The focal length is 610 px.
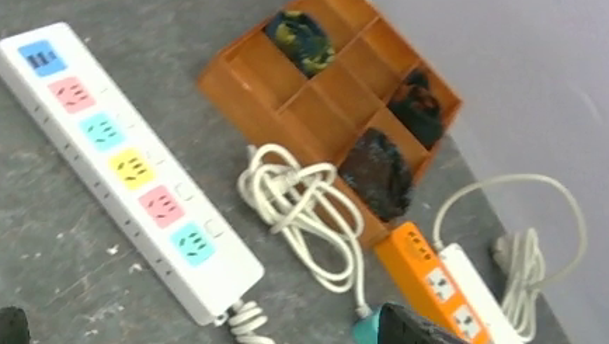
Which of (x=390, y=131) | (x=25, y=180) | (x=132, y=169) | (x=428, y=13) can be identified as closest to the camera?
(x=25, y=180)

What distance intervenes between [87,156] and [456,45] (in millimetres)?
657

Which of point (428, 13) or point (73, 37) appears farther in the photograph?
point (428, 13)

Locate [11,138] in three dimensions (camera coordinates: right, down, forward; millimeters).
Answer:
(-246, -30, 485)

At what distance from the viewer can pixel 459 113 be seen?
3.236 feet

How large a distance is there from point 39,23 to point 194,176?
0.688 feet

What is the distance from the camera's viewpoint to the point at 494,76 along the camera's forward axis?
3.105 ft

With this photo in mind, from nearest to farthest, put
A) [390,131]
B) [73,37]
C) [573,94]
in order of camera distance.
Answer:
[73,37]
[390,131]
[573,94]

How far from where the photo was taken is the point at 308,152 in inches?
25.21

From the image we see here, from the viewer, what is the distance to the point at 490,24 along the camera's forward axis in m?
0.947

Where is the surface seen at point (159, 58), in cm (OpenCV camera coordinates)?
(-15.7, -12.1, 64.9)

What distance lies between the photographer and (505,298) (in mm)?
781

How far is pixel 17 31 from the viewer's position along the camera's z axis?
548mm

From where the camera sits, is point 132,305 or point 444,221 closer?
point 132,305

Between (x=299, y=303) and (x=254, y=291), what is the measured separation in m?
0.052

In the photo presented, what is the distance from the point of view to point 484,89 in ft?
3.135

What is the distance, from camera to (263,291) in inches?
22.36

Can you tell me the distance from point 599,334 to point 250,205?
1.817ft

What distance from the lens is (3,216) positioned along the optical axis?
443 mm

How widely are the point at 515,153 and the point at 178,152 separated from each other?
1.775 feet

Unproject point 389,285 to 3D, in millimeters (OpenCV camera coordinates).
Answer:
(92, 127, 686)

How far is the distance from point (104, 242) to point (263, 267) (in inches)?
6.40

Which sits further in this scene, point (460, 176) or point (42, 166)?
point (460, 176)
